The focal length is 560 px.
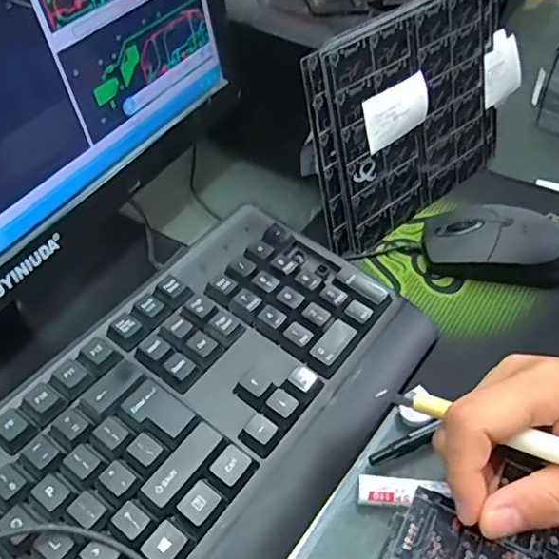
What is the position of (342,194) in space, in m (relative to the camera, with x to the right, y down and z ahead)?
(0.044, -0.059, 0.394)

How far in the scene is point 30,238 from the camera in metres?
0.306

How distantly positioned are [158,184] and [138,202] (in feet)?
0.085

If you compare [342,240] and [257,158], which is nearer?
[342,240]

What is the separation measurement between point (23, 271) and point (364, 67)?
0.804 ft

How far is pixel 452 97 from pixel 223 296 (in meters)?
0.246

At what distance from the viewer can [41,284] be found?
16.48 inches

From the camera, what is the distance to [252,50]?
41.4 cm

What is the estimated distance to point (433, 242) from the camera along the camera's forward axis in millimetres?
412

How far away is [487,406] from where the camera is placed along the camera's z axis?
229 mm

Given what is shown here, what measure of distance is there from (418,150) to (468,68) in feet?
0.246

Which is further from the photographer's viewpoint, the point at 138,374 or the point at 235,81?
the point at 235,81

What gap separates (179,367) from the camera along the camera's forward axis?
0.306 metres

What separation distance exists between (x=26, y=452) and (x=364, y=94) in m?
0.295

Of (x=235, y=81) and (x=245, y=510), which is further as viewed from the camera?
(x=235, y=81)

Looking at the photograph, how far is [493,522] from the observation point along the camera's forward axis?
224 millimetres

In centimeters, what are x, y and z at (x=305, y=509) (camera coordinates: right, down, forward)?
(1.4, 12.2, 29.1)

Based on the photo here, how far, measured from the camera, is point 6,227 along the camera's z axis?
29.5 centimetres

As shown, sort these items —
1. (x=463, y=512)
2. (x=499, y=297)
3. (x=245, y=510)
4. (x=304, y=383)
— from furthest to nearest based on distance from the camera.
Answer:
(x=499, y=297) → (x=304, y=383) → (x=245, y=510) → (x=463, y=512)

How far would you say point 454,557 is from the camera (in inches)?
9.00

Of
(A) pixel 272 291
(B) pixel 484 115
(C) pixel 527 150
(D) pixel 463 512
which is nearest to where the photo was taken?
(D) pixel 463 512

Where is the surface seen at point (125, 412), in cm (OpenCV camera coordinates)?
(-8.1, 6.9, 28.7)

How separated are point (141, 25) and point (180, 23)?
0.114 ft
